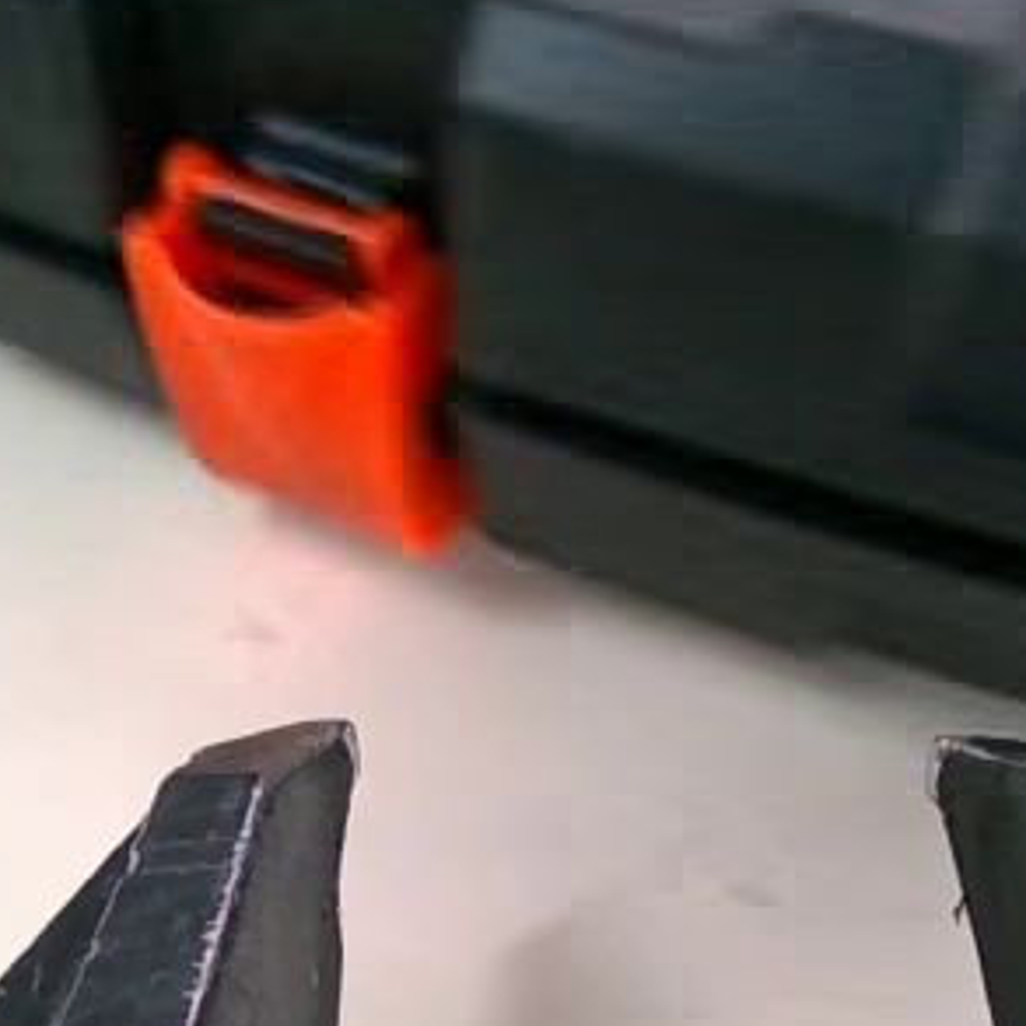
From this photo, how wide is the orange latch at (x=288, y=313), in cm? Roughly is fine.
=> about 3 centimetres
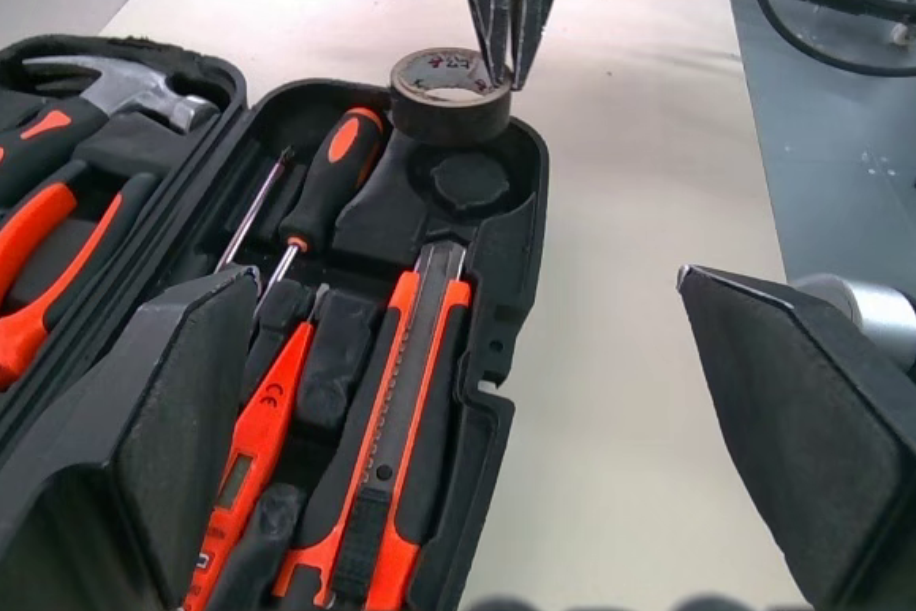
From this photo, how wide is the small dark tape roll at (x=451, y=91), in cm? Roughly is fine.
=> about 5 centimetres
